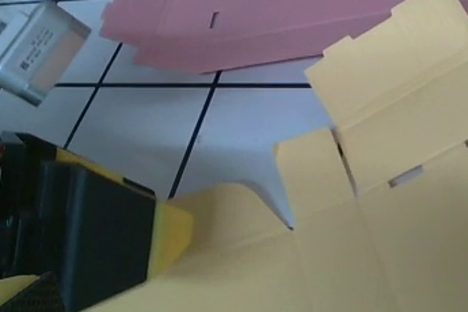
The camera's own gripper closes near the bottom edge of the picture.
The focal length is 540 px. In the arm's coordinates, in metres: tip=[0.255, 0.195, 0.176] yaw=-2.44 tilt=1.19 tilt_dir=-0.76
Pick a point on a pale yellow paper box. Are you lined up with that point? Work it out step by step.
Pale yellow paper box: pixel (413, 303)
Spot straight below the gripper: below the image
Gap right in the image ≈ 0.002 m
Gap up in the image ≈ 0.056 m
Image right, in the arm's axes = (cos(yaw), sin(yaw)) = (cos(-2.44), sin(-2.44)) = (-0.764, -0.645)
Image up, in the arm's axes = (-sin(yaw), cos(yaw)) = (0.645, -0.764)
Move = gap right × image right + gap up × image up = 0.002 × (-0.764, -0.645) + 0.056 × (0.645, -0.764) = (0.035, -0.044) m
New position = tip + move = (0.255, 0.195) + (0.035, -0.044) = (0.290, 0.151) m
Length of the move = √(0.035² + (-0.044)²) = 0.056 m
Lined up (within 0.02 m)? 0.056 ≥ 0.02, so no
